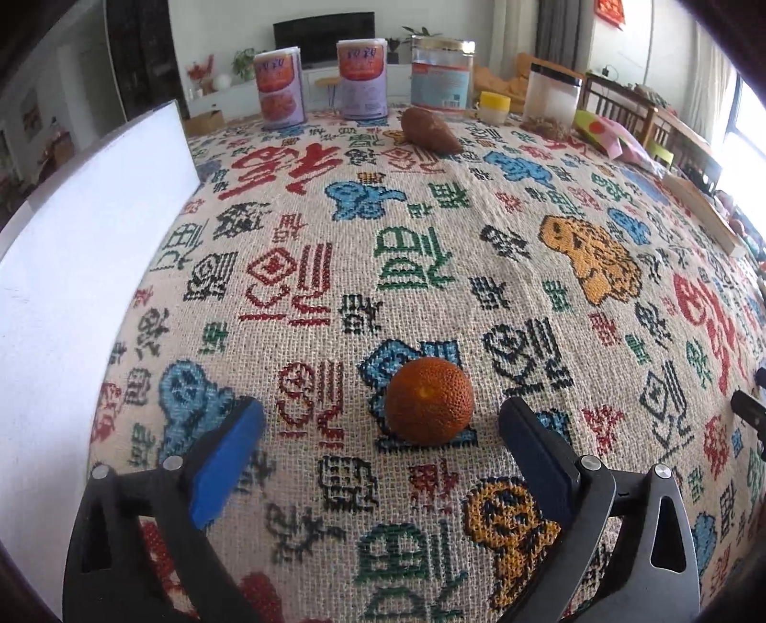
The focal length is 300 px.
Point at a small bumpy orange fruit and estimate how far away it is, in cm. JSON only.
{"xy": [429, 397], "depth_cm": 9.2}
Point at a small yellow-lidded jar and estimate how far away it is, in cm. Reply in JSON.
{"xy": [493, 104], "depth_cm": 32.6}
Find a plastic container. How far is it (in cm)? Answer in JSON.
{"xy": [280, 72], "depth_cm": 26.9}
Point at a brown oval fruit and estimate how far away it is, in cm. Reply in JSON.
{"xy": [426, 131], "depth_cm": 24.7}
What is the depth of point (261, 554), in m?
0.078
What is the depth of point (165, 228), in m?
0.194
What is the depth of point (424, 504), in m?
0.092
